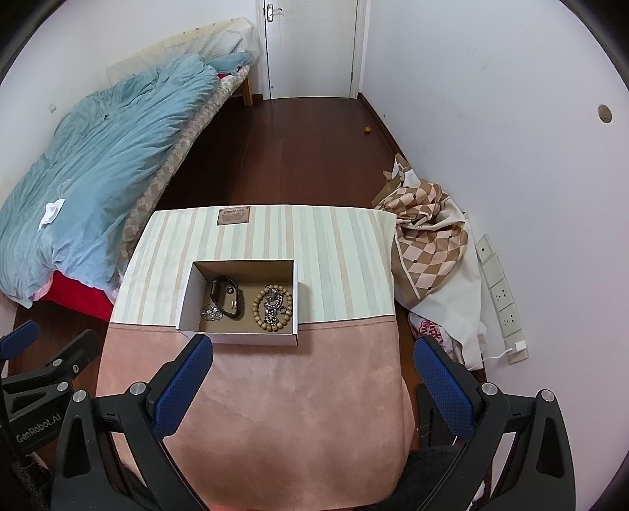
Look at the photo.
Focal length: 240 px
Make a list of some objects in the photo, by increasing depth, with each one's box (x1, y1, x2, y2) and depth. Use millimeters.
wooden bead bracelet: [252, 285, 293, 332]; 408 mm
white cardboard box: [176, 259, 298, 346]; 409 mm
white power strip: [475, 235, 528, 364]; 545 mm
brown checkered blanket: [376, 180, 468, 305]; 777 mm
white paper: [402, 169, 420, 187]; 934 mm

